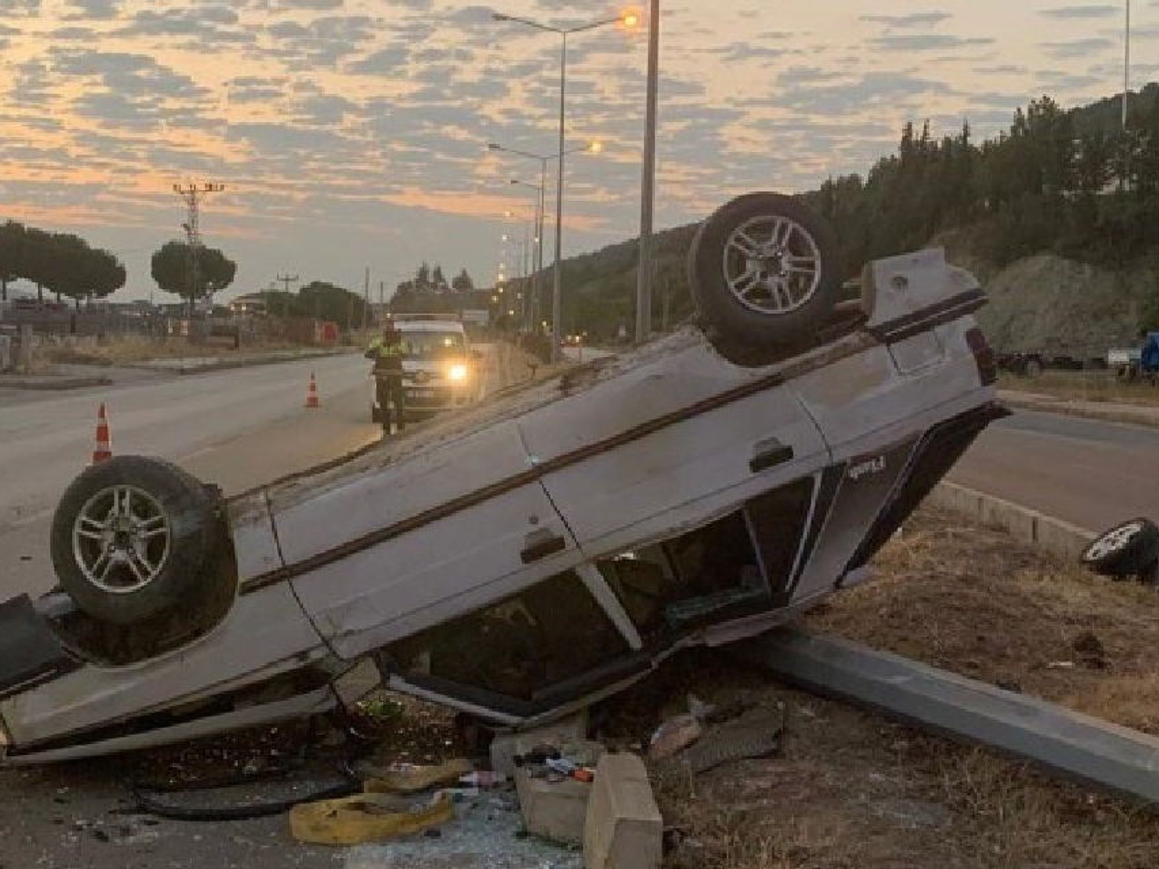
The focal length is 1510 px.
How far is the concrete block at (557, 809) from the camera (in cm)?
481.6
